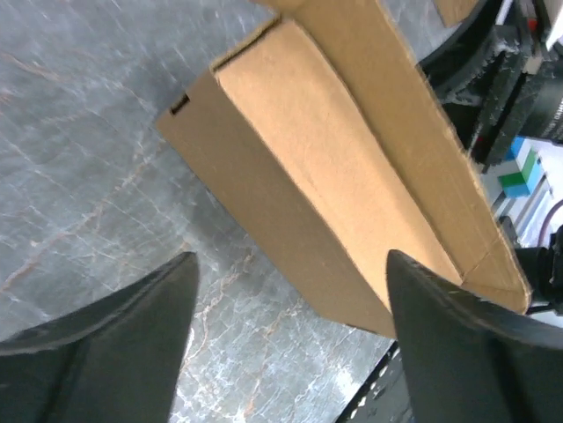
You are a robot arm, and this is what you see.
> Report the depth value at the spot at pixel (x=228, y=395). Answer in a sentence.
The spot at pixel (x=228, y=395) is at a depth of 233 millimetres.
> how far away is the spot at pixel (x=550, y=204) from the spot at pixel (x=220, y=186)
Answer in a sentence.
The 3D distance between the spot at pixel (x=220, y=186) and the spot at pixel (x=550, y=204) comes to 631 millimetres.
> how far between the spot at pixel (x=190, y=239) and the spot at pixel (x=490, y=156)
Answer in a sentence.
Going straight from the spot at pixel (x=190, y=239) to the spot at pixel (x=490, y=156) covers 196 millimetres.
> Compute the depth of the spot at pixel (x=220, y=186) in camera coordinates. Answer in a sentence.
The depth at the spot at pixel (x=220, y=186) is 231 millimetres.
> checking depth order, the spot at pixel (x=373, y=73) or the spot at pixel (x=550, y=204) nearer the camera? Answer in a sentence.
Comparing the spot at pixel (x=373, y=73) and the spot at pixel (x=550, y=204), the smaller distance from the camera belongs to the spot at pixel (x=373, y=73).
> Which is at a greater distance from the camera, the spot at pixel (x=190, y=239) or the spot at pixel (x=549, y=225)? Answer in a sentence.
Between the spot at pixel (x=190, y=239) and the spot at pixel (x=549, y=225), the one lying at greater depth is the spot at pixel (x=549, y=225).
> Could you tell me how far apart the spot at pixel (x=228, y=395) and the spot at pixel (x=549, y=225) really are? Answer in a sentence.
From the spot at pixel (x=228, y=395) to the spot at pixel (x=549, y=225) it is 604 millimetres.
